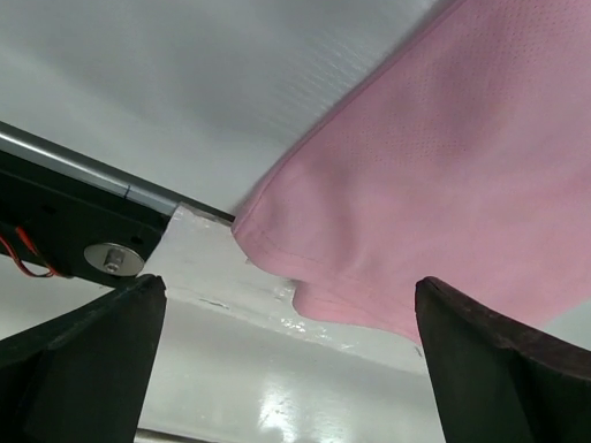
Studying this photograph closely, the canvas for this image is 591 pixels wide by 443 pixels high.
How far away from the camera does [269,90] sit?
161 mm

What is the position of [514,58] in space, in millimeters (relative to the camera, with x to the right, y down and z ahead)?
(71, -53, 145)

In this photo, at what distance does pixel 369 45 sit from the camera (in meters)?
0.145

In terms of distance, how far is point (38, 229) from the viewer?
22.5cm

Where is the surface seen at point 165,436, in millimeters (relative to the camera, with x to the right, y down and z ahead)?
(-176, 291, 599)

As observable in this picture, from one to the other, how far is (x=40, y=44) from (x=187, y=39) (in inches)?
1.94

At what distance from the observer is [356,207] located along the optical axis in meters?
0.202

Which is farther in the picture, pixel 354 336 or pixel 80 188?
pixel 354 336

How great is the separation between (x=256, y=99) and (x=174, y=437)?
57.6cm

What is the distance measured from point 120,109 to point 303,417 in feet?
1.376

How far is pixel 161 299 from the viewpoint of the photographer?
0.499 feet

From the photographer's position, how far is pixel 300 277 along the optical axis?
0.236 meters

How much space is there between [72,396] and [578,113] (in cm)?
17.9

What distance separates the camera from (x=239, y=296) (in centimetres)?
27.5

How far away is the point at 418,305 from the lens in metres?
0.146

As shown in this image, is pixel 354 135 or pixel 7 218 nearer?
pixel 354 135

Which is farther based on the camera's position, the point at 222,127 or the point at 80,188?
the point at 80,188

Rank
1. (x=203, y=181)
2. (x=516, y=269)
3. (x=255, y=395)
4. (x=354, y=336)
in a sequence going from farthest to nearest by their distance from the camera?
(x=255, y=395) > (x=354, y=336) > (x=516, y=269) > (x=203, y=181)

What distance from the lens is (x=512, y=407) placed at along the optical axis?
80 millimetres

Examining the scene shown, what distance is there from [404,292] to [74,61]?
0.188 m

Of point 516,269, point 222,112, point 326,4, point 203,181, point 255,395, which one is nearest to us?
point 326,4

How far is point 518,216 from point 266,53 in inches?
5.38

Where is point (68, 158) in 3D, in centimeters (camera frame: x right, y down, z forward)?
(-9.8, -2.7, 19.7)
